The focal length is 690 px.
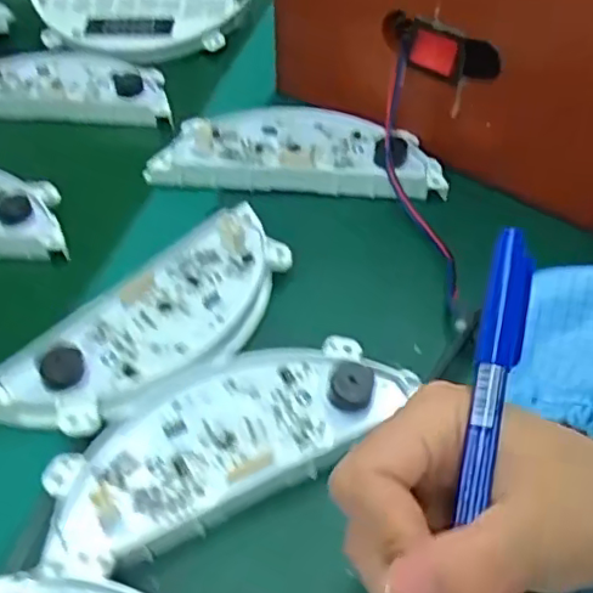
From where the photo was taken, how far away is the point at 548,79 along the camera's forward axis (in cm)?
38.0

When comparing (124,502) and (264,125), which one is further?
(264,125)

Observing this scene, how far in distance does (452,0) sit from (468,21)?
1.4 cm

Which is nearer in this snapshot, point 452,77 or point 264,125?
point 452,77

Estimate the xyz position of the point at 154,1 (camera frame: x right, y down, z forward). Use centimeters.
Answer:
(-12.2, -25.3, 59.1)

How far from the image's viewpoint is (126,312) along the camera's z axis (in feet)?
1.16

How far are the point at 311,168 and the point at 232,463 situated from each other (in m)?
0.20

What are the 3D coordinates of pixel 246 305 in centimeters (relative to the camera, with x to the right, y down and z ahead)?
(-2.6, 0.5, 35.9)

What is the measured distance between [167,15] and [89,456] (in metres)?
0.42

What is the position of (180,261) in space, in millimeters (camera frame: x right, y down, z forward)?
(-64, -19, 379)

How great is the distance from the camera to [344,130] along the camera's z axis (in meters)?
0.46

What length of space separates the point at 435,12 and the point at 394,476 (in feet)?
0.97

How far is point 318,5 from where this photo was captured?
1.487 ft

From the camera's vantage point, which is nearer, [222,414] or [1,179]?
[222,414]

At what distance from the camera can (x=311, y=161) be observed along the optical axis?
43.6 centimetres

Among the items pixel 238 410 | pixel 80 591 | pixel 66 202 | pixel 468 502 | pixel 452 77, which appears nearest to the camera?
pixel 468 502

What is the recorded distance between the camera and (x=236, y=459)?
29.9 cm

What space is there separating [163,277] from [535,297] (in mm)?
189

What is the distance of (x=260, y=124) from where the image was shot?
460mm

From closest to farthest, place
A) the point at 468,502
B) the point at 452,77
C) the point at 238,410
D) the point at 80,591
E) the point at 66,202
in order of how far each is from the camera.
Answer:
the point at 468,502, the point at 80,591, the point at 238,410, the point at 452,77, the point at 66,202

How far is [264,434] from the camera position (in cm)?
30.7

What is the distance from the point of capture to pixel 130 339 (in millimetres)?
341

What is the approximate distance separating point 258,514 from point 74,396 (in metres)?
0.10
